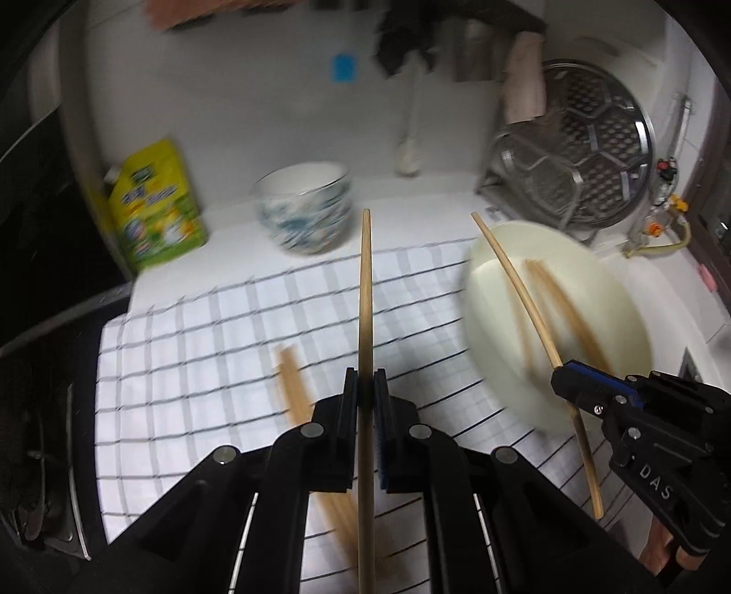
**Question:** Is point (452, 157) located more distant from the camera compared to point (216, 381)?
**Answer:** yes

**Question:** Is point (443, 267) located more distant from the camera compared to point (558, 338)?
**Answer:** yes

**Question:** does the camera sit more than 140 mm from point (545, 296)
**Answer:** yes

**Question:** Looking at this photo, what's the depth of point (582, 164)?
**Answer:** 304 mm

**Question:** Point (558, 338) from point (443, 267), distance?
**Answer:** 178 mm

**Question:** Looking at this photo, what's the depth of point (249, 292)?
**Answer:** 302 mm

